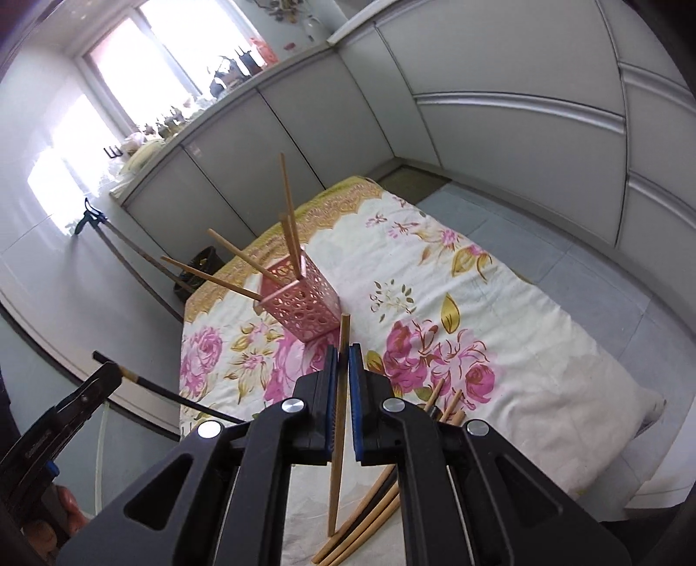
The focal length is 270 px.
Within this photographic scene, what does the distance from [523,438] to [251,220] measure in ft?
4.13

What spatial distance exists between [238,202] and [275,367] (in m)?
0.97

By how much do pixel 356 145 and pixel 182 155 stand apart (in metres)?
0.81

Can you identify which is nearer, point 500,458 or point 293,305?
point 500,458

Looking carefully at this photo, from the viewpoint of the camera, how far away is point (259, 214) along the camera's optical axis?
1.19m

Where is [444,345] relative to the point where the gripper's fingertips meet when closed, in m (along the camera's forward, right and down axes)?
(0.143, 0.109, 0.025)

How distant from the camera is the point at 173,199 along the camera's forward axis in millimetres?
982

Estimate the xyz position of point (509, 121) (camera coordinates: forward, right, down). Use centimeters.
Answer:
(48.4, 42.2, -42.3)

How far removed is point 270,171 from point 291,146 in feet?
0.47

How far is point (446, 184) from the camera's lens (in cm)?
102.3

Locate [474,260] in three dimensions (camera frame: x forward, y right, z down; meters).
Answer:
(0.320, 0.172, -0.037)

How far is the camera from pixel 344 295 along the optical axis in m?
0.41

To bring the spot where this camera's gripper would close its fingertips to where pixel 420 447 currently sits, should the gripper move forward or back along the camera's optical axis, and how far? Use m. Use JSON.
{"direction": "back", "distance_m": 0.071}

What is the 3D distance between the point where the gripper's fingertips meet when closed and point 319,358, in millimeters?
233

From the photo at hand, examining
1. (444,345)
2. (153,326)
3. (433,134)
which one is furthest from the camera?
(433,134)

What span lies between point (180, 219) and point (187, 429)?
998 millimetres

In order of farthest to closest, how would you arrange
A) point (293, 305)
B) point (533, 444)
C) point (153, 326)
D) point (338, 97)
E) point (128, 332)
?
point (338, 97)
point (153, 326)
point (128, 332)
point (293, 305)
point (533, 444)

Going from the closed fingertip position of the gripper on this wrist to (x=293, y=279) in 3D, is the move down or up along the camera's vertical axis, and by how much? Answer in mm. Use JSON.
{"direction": "up", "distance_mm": 49}

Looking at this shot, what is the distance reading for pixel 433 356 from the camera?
0.27 meters

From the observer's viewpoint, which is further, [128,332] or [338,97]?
[338,97]

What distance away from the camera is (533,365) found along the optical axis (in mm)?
201

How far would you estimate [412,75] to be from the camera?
2.147 ft

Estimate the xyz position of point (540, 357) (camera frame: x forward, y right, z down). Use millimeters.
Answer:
(200, 190, 67)

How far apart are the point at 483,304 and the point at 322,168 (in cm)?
110.1

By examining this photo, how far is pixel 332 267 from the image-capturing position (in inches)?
18.52

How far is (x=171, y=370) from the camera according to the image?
72.4cm

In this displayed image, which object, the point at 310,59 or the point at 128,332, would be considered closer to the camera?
the point at 128,332
